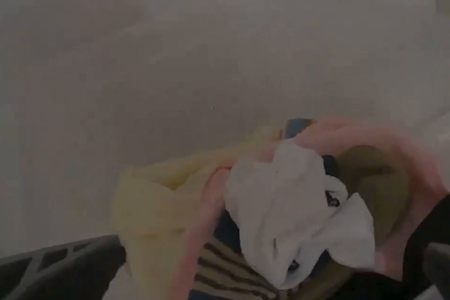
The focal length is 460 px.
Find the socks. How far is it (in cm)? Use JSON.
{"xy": [294, 220], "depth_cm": 30.0}
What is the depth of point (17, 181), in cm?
55.1
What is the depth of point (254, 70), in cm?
67.0
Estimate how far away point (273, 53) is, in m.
0.675
